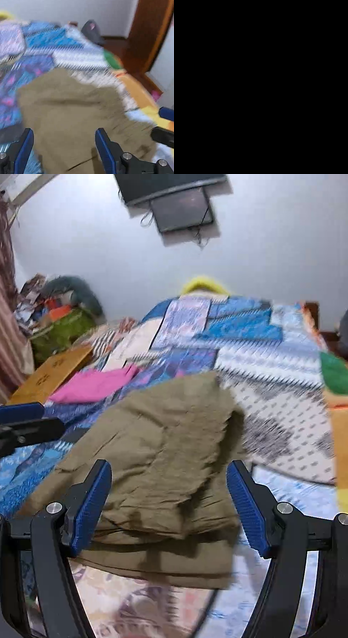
Find which of pixel column 36, row 78 and pixel column 39, row 114 lies farther from the camera. Reply in plain English.
I think pixel column 36, row 78.
Nearer to camera: pixel column 56, row 165, or pixel column 73, row 49? Reply in plain English.
It looks like pixel column 56, row 165 is nearer.
What's the straight distance from pixel column 38, row 38 over to pixel column 36, row 39 in centimeters? Reply in plain English.
~1.1 centimetres
If I'm looking through this camera, how far away is pixel column 32, row 82 in centimeters? Reply in plain English.
Somewhere near 30.6 centimetres.
From pixel column 32, row 82, how far is pixel column 73, row 49 in centimeters? Reply in plain English.
Estimated: 25.6 centimetres.
Pixel column 36, row 78 and pixel column 56, row 165: distance in centimeters? Reply in plain English.
They're about 24.3 centimetres apart.
Depth reading at pixel column 36, row 39 in centimeters? Reply in plain English.
I'd estimate 57.2 centimetres.
the depth at pixel column 38, row 38 in centimeters? Reply in plain English.
The depth is 57.7 centimetres.
